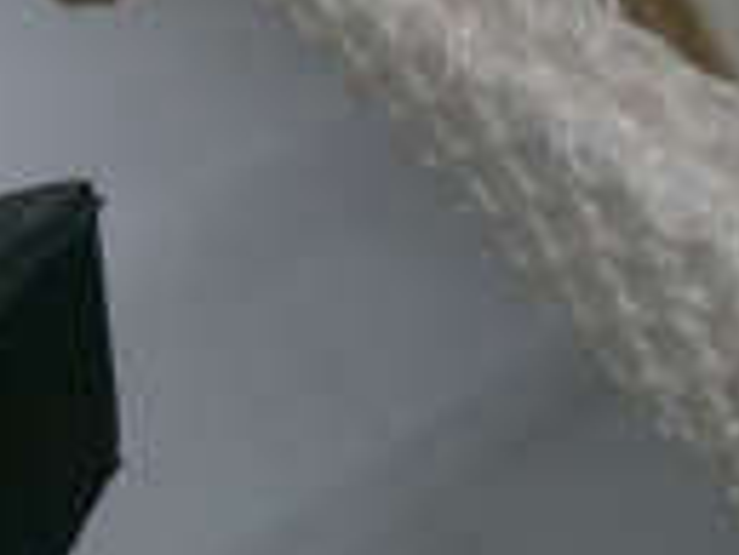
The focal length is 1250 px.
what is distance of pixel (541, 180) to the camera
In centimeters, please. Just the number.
7.7

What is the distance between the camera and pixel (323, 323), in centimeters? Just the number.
15.2

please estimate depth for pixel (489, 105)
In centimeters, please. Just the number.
7.6

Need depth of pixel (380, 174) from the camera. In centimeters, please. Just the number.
16.2

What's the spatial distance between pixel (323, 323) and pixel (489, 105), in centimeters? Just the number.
7.9

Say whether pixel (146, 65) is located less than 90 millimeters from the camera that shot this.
No.

